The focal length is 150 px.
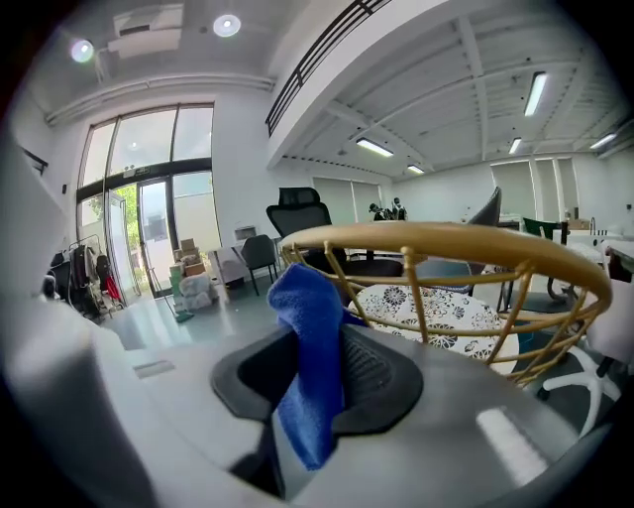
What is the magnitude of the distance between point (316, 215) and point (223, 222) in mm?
2471

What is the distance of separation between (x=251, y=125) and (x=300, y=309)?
13.594 ft

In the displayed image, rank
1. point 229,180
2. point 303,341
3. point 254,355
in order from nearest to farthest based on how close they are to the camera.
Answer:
point 254,355
point 303,341
point 229,180

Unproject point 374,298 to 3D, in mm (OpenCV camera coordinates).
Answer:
(177, 150, 449)

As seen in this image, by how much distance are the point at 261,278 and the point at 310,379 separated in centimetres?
308.5

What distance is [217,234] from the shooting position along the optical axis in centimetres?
298.1

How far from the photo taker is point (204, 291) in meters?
1.724

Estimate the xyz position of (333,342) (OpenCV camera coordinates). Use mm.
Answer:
(9, 59, 87)

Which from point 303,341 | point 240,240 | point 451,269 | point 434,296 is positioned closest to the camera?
point 303,341

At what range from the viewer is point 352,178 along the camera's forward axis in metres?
4.502

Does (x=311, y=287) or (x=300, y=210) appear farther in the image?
(x=300, y=210)

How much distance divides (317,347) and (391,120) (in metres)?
3.445

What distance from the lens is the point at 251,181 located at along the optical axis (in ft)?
9.431

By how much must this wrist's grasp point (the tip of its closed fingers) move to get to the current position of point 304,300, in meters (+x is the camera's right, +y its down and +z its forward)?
(-0.003, -0.021, -0.012)

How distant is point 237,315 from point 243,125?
3.762 meters

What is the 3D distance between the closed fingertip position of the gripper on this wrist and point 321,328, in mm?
21

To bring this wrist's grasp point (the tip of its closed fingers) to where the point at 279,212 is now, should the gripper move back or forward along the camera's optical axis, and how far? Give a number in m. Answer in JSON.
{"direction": "forward", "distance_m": 0.920}

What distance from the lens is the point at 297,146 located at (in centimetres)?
279.5

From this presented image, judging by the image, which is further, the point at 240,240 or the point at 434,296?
the point at 240,240

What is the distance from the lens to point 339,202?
4429mm

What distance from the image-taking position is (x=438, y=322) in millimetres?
305

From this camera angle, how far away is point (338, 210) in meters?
4.415

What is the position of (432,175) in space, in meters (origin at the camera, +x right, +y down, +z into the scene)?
(3.857, -2.590, 4.067)

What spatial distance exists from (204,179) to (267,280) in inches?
106.88

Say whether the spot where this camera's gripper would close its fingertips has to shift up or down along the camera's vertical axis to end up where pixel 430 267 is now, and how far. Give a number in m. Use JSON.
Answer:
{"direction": "down", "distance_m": 0.043}

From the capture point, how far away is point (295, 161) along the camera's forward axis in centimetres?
338.6

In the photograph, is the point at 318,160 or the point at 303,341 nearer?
the point at 303,341
